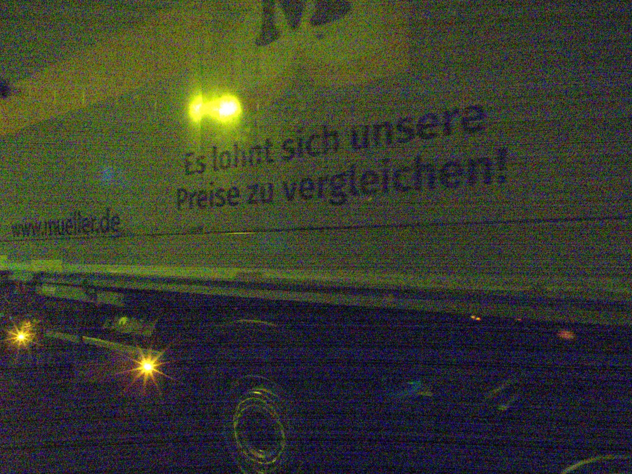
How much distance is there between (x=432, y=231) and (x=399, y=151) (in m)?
0.33

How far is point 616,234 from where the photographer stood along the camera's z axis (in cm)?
132

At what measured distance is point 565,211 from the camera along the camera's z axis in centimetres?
131

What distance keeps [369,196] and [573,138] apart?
720mm

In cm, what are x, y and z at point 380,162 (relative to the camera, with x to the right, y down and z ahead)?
(27, -29, 163)

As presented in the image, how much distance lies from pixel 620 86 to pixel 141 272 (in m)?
2.40

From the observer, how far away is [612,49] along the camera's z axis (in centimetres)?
122

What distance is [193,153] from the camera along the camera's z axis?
217 cm

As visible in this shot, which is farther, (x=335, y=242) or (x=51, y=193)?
(x=51, y=193)

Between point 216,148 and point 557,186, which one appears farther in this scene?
point 216,148

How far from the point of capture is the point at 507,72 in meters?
1.33

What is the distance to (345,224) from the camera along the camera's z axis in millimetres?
1632

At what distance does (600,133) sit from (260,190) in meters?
1.40

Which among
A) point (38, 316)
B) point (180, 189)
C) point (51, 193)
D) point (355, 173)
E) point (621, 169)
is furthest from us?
point (38, 316)

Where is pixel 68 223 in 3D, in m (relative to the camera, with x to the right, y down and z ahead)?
(-1.91, -0.10, 2.88)

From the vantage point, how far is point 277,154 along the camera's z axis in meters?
1.98

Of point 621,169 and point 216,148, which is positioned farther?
point 216,148

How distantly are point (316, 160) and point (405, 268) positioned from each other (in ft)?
2.04

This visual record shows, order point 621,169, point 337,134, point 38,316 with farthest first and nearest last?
1. point 38,316
2. point 337,134
3. point 621,169

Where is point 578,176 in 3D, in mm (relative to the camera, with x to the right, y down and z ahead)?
(828, -184, 1285)

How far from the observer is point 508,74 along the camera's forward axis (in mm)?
1327

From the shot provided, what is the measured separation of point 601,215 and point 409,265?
60 cm

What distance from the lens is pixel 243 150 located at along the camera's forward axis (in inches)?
78.9
